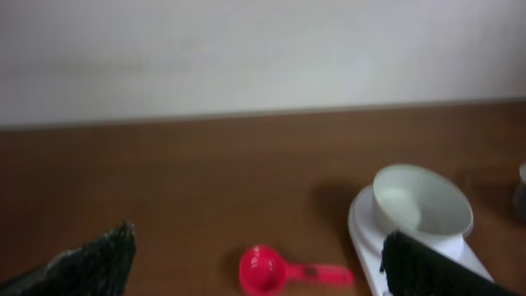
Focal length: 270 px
[request] Estimate the distance from the camera to the red scoop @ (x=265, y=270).
[reply] 0.346 m
[request] Estimate the distance from the camera to the scale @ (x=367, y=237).
[reply] 0.356 m
[request] Sideways adjustment for the red scoop?
[reply] right: 0.004 m
[request] Do I correct left or right to get aligned with the scale?
[reply] right
